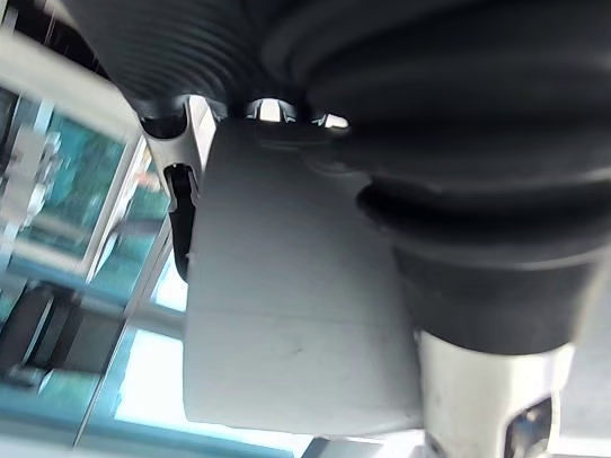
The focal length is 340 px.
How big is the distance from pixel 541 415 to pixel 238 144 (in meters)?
0.08

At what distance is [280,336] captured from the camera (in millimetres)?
70

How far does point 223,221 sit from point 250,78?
0.101 ft

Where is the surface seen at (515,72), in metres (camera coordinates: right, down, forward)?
(0.026, -0.019, 0.041)

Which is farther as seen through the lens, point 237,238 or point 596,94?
point 237,238

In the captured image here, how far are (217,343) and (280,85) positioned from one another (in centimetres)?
5.6

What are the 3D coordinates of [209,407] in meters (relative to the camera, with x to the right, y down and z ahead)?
(-0.020, 0.037, 0.070)

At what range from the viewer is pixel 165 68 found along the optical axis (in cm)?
7.2

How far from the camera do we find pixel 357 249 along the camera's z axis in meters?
0.07

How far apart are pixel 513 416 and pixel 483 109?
5.5cm

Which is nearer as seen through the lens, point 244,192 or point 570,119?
point 570,119

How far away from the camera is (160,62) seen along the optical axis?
7.1 centimetres

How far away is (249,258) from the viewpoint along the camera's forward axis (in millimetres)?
72

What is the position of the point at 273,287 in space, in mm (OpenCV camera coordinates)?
(-7, 12, 71)

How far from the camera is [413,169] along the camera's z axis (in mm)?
51

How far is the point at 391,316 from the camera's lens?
0.230ft

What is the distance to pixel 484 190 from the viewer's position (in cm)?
4.9

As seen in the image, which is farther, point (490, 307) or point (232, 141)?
point (232, 141)

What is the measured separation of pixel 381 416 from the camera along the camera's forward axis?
69 millimetres

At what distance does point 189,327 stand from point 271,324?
0.02 meters
